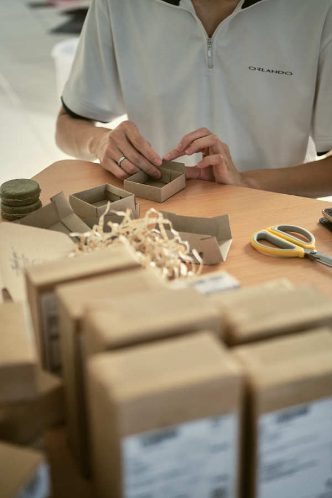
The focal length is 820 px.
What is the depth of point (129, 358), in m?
0.560
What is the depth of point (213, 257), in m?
0.926
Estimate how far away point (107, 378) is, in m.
0.546
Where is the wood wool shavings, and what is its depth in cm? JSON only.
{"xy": [144, 243], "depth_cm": 89.0}
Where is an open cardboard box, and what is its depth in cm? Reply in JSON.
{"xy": [203, 235], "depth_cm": 92.2}
